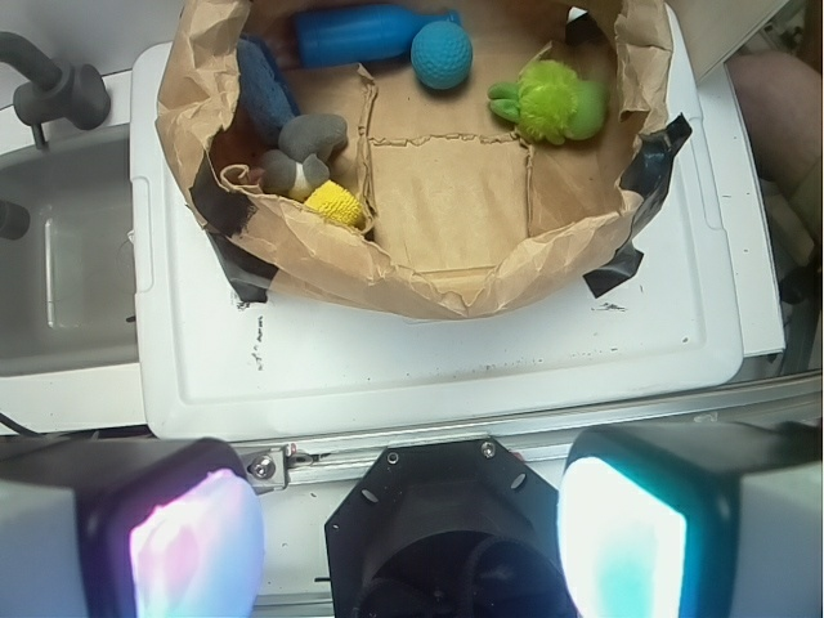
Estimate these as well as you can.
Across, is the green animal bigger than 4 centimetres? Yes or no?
Yes.
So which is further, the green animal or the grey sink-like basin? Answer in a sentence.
Ranking the green animal and the grey sink-like basin by depth, the farther comes out as the grey sink-like basin.
